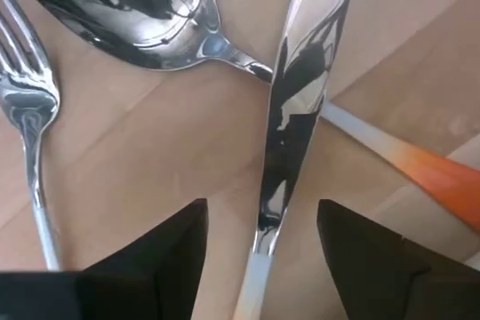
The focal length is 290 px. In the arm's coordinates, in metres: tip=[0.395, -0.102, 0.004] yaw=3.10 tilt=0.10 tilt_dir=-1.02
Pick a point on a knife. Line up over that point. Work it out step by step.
Knife: at (296, 106)
Where the gripper would land: (265, 199)
Error right in the picture ≈ 0.009 m
Error up in the picture ≈ 0.037 m
Picture right, in the arm's axes = (cos(yaw), sin(yaw)) = (cos(3.10), sin(3.10)) = (-0.999, 0.042)
Picture up, in the arm's axes = (-sin(yaw), cos(yaw)) = (-0.042, -0.999)
Move = error right · picture right + error up · picture up = 0.009 · (-0.999, 0.042) + 0.037 · (-0.042, -0.999) = (-0.011, -0.037) m
New position = tip + move = (0.395, -0.102) + (-0.011, -0.037) = (0.384, -0.139) m
Length of the move = √((-0.011)² + (-0.037)²) = 0.039 m
Already lined up (within 0.02 m)? 0.039 ≥ 0.02, so no
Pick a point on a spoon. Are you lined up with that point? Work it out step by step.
Spoon: at (146, 26)
Where the gripper would land: (265, 199)
Error right in the picture ≈ -0.043 m
Error up in the picture ≈ 0.063 m
Picture right, in the arm's axes = (cos(yaw), sin(yaw)) = (cos(3.10), sin(3.10)) = (-0.999, 0.042)
Picture up, in the arm's axes = (-sin(yaw), cos(yaw)) = (-0.042, -0.999)
Move = error right · picture right + error up · picture up = -0.043 · (-0.999, 0.042) + 0.063 · (-0.042, -0.999) = (0.040, -0.065) m
New position = tip + move = (0.395, -0.102) + (0.040, -0.065) = (0.435, -0.167) m
Length of the move = √(0.040² + (-0.065)²) = 0.076 m
Lined up (within 0.02 m)? 0.076 ≥ 0.02, so no
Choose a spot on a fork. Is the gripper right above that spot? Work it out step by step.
Fork: at (30, 98)
Where the gripper would land: (265, 199)
Error right in the picture ≈ -0.092 m
Error up in the picture ≈ 0.039 m
Picture right, in the arm's axes = (cos(yaw), sin(yaw)) = (cos(3.10), sin(3.10)) = (-0.999, 0.042)
Picture up, in the arm's axes = (-sin(yaw), cos(yaw)) = (-0.042, -0.999)
Move = error right · picture right + error up · picture up = -0.092 · (-0.999, 0.042) + 0.039 · (-0.042, -0.999) = (0.090, -0.043) m
New position = tip + move = (0.395, -0.102) + (0.090, -0.043) = (0.485, -0.145) m
Length of the move = √(0.090² + (-0.043)²) = 0.100 m
Lined up (within 0.02 m)? 0.100 ≥ 0.02, so no
